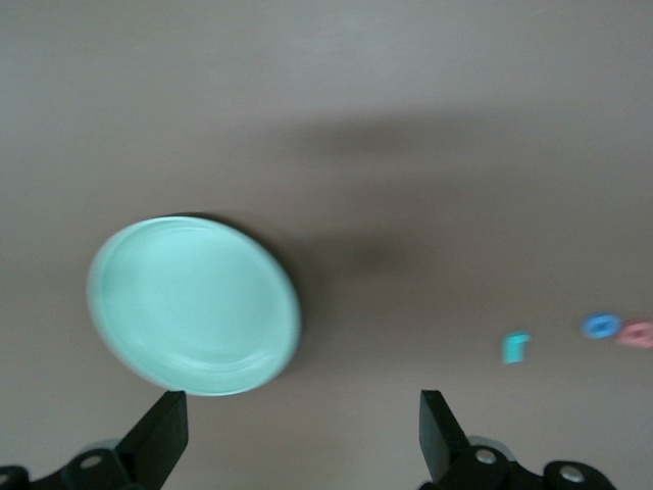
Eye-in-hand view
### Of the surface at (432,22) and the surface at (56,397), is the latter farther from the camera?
yes

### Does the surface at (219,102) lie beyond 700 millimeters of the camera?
no

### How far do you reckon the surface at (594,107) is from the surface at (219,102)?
299 millimeters

